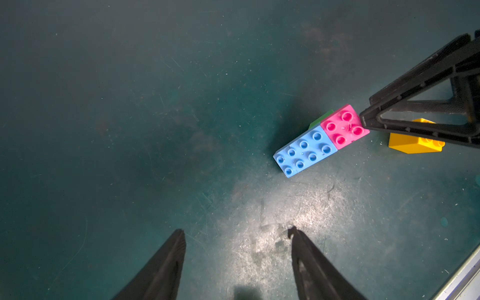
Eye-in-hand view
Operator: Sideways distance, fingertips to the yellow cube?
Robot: 218 mm right
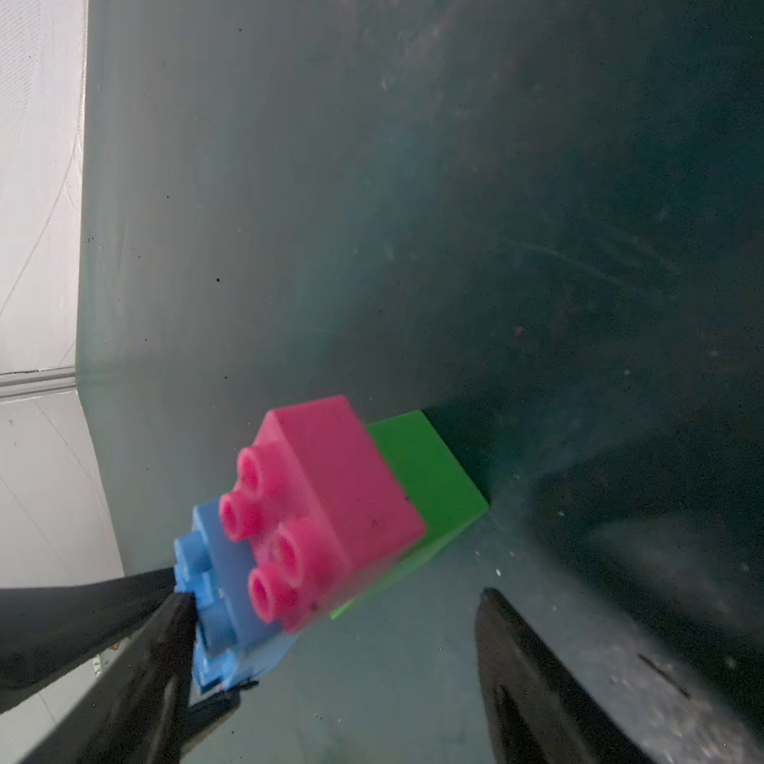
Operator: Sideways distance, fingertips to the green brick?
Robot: 29 mm right
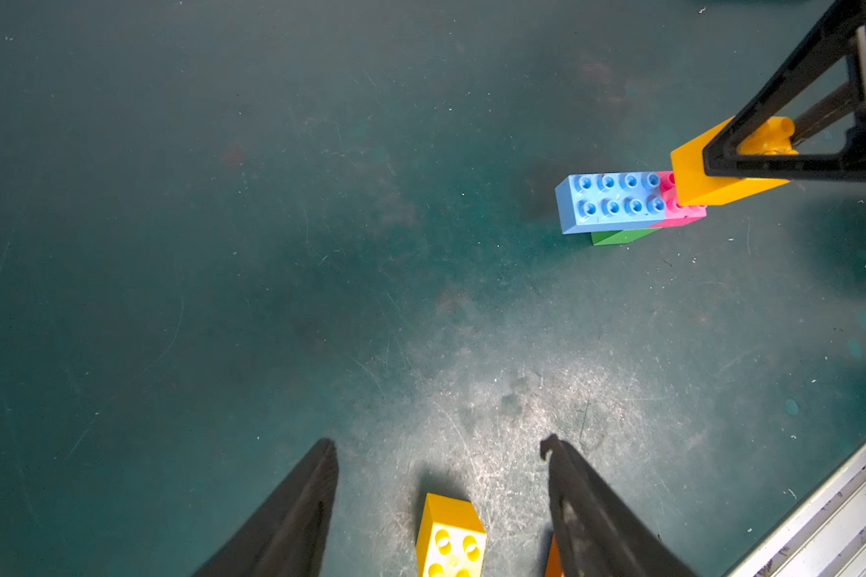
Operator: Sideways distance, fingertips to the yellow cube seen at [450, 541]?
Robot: 5 mm right
